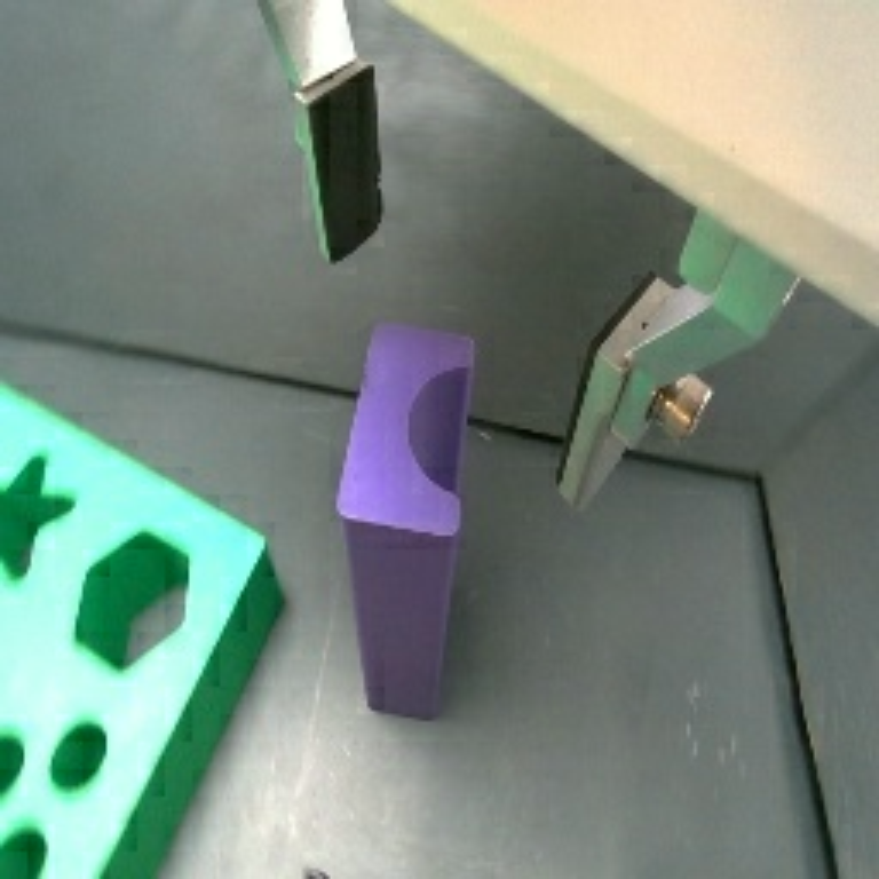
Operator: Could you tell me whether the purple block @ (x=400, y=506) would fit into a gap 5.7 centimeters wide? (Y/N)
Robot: Y
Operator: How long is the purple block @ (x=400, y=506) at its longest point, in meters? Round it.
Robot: 0.15 meters
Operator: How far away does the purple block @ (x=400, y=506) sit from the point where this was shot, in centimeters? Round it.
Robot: 15 centimeters
